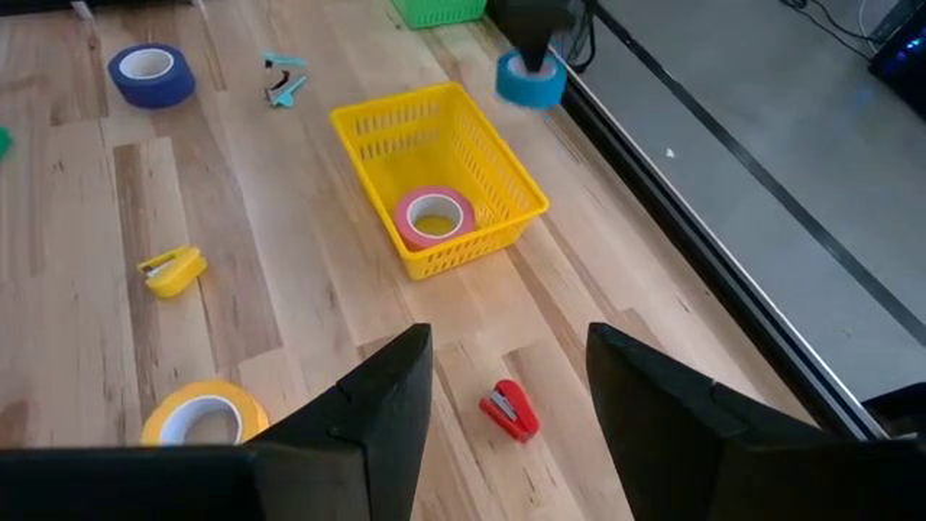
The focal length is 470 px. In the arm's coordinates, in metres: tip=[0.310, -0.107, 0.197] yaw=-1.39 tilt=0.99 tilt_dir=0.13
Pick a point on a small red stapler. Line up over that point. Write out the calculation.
Small red stapler: at (507, 413)
Going straight down, the gripper lands at: (461, 497)
Error right in the picture ~ 0.028 m
Error up in the picture ~ 0.046 m
Picture right, in the arm's axes = (cos(yaw), sin(yaw)) = (cos(-1.39), sin(-1.39)) = (0.180, -0.984)
Picture up, in the arm's axes = (-sin(yaw), cos(yaw)) = (0.984, 0.180)
Move = error right * picture right + error up * picture up = 0.028 * (0.180, -0.984) + 0.046 * (0.984, 0.180) = (0.050, -0.019) m
Target = tip + move = (0.310, -0.107) + (0.050, -0.019) = (0.360, -0.126) m
Length of the move = sqrt(0.050**2 + (-0.019)**2) = 0.053 m
Lined up to begin with (within 0.02 m)? 0.053 >= 0.02, so no
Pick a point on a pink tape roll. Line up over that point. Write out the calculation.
Pink tape roll: at (431, 216)
Going straight down, the gripper lands at: (461, 497)
Error right in the picture ~ -0.026 m
Error up in the picture ~ 0.201 m
Picture right, in the arm's axes = (cos(yaw), sin(yaw)) = (cos(-1.39), sin(-1.39)) = (0.180, -0.984)
Picture up, in the arm's axes = (-sin(yaw), cos(yaw)) = (0.984, 0.180)
Move = error right * picture right + error up * picture up = -0.026 * (0.180, -0.984) + 0.201 * (0.984, 0.180) = (0.193, 0.062) m
Target = tip + move = (0.310, -0.107) + (0.193, 0.062) = (0.503, -0.045) m
Length of the move = sqrt(0.193**2 + 0.062**2) = 0.203 m
Lined up to begin with (within 0.02 m)? 0.203 >= 0.02, so no
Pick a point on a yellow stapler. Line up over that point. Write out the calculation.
Yellow stapler: at (171, 271)
Going straight down, the gripper lands at: (461, 497)
Error right in the picture ~ -0.200 m
Error up in the picture ~ 0.130 m
Picture right, in the arm's axes = (cos(yaw), sin(yaw)) = (cos(-1.39), sin(-1.39)) = (0.180, -0.984)
Picture up, in the arm's axes = (-sin(yaw), cos(yaw)) = (0.984, 0.180)
Move = error right * picture right + error up * picture up = -0.200 * (0.180, -0.984) + 0.130 * (0.984, 0.180) = (0.092, 0.220) m
Target = tip + move = (0.310, -0.107) + (0.092, 0.220) = (0.402, 0.113) m
Length of the move = sqrt(0.092**2 + 0.220**2) = 0.238 m
Lined up to begin with (within 0.02 m)? 0.238 >= 0.02, so no
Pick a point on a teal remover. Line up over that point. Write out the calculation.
Teal remover: at (285, 78)
Going straight down, the gripper lands at: (461, 497)
Error right in the picture ~ -0.175 m
Error up in the picture ~ 0.359 m
Picture right, in the arm's axes = (cos(yaw), sin(yaw)) = (cos(-1.39), sin(-1.39)) = (0.180, -0.984)
Picture up, in the arm's axes = (-sin(yaw), cos(yaw)) = (0.984, 0.180)
Move = error right * picture right + error up * picture up = -0.175 * (0.180, -0.984) + 0.359 * (0.984, 0.180) = (0.322, 0.237) m
Target = tip + move = (0.310, -0.107) + (0.322, 0.237) = (0.632, 0.130) m
Length of the move = sqrt(0.322**2 + 0.237**2) = 0.400 m
Lined up to begin with (within 0.02 m)? 0.400 >= 0.02, so no
